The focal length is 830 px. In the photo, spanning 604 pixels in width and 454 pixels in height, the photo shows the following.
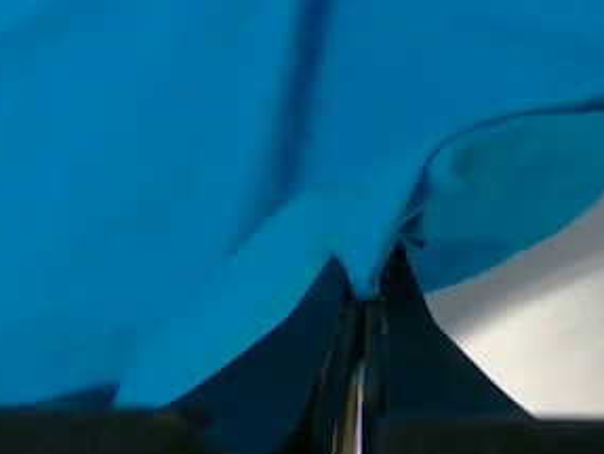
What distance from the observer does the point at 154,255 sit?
312 mm

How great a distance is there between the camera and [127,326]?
0.333 meters

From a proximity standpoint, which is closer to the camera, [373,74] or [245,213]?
[373,74]

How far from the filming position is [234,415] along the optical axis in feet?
0.256

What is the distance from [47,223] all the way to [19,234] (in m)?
0.017

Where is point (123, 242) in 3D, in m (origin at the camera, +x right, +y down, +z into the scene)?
(-0.066, 0.005, 0.318)

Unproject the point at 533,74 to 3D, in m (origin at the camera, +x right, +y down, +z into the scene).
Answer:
(0.063, -0.042, 0.218)

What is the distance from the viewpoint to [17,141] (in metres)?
0.328

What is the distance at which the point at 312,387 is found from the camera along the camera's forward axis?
0.282 feet

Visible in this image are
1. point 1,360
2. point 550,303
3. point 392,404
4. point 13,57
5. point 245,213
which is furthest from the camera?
point 1,360

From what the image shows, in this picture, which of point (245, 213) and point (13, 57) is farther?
point (13, 57)

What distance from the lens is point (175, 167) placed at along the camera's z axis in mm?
293

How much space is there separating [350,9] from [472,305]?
0.098 metres

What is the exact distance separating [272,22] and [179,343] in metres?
0.128

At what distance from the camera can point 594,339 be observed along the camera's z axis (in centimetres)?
23.6

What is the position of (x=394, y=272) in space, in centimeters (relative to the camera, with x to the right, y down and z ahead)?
(1.5, 0.7, 12.9)

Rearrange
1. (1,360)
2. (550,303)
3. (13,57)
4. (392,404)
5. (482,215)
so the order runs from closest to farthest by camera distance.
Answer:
(392,404) < (482,215) < (550,303) < (13,57) < (1,360)

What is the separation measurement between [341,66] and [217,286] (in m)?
0.096

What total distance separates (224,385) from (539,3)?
16.1cm

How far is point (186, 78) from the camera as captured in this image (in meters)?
0.278

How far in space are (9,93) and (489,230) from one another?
196mm

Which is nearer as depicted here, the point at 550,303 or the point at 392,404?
the point at 392,404

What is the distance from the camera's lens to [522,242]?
0.757 ft
